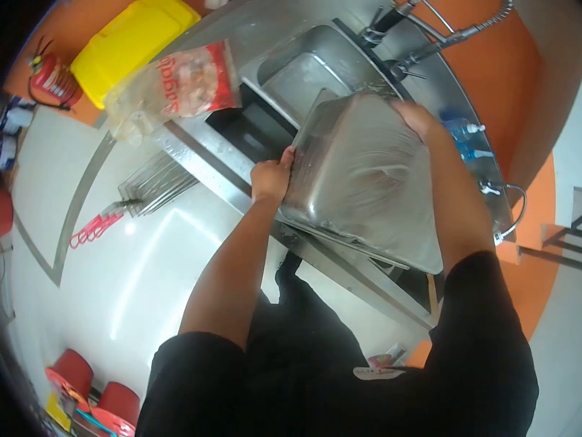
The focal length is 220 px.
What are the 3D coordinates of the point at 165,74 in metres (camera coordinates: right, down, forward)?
(-0.272, -0.296, 0.336)

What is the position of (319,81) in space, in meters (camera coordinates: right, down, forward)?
(0.077, -0.425, 0.595)

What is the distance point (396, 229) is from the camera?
41.7cm

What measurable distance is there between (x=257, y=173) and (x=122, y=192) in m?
0.750

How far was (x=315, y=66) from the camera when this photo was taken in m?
0.586

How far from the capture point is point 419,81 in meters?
0.535

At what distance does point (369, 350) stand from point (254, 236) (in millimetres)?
2101

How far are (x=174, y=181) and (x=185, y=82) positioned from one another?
0.658 metres

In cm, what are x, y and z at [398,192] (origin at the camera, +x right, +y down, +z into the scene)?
(20.9, -5.3, 39.7)

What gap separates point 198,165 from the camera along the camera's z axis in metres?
0.423

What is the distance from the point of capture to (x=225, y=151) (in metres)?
0.450

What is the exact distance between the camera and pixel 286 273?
3.903 ft

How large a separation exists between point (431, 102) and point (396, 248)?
52.8 cm

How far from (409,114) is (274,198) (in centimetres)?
30.9

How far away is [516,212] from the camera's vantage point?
622 mm

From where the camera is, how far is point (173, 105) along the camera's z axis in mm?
361

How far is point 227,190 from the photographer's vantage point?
0.441 metres
